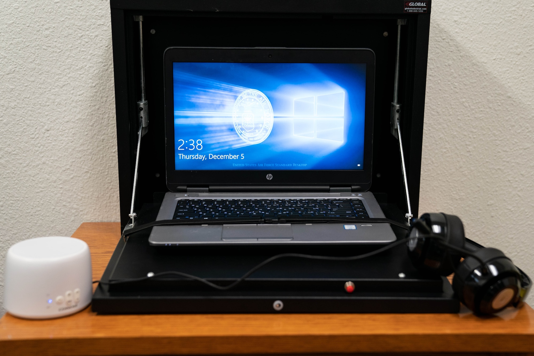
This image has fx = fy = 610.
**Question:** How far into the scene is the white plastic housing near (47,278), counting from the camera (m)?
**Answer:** 0.738 m

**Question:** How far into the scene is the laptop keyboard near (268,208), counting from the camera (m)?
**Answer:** 0.978 m

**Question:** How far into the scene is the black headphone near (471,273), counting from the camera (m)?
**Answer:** 0.750 m

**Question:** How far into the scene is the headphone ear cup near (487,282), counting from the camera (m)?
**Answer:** 0.739 m

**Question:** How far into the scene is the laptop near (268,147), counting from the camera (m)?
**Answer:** 1.052 m

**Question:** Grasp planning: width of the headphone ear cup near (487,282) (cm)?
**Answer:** 8.0 cm

